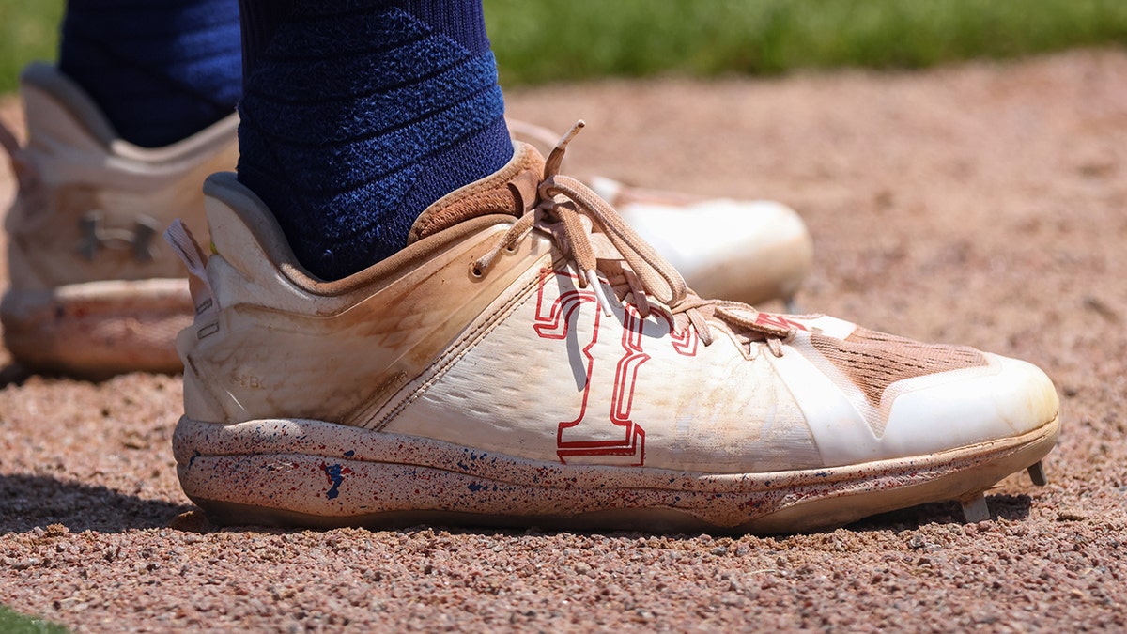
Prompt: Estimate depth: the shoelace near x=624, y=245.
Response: 0.701 metres

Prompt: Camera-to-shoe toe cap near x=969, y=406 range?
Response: 0.684 metres

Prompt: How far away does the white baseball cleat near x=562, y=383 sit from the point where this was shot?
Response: 0.678 metres

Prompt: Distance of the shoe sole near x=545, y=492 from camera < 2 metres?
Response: yes

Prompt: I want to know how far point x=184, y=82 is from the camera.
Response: 0.922 metres

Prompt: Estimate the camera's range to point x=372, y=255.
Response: 0.681 metres

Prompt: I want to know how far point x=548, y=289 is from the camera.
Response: 0.684 metres

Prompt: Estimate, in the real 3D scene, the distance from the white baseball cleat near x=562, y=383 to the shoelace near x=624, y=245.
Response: 0.059 metres

